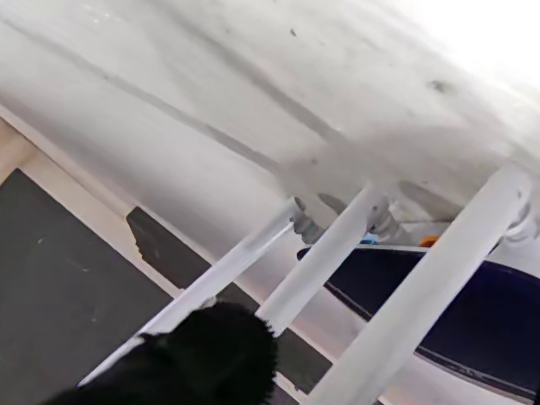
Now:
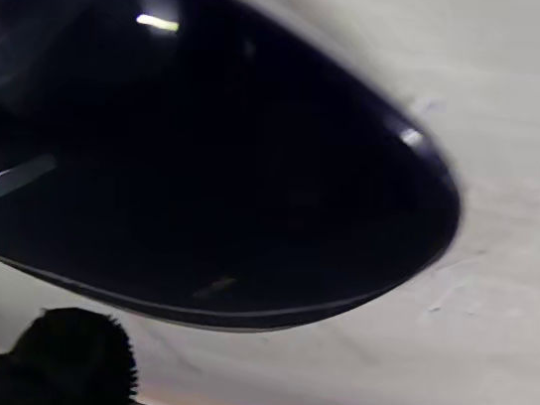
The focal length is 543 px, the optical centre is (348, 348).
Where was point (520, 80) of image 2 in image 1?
out of view
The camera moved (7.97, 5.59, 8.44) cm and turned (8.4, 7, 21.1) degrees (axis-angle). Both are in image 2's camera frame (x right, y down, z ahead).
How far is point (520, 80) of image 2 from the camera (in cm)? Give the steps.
In image 1: out of view, so can't triangulate
Depth by eye ≈ 12.3 cm
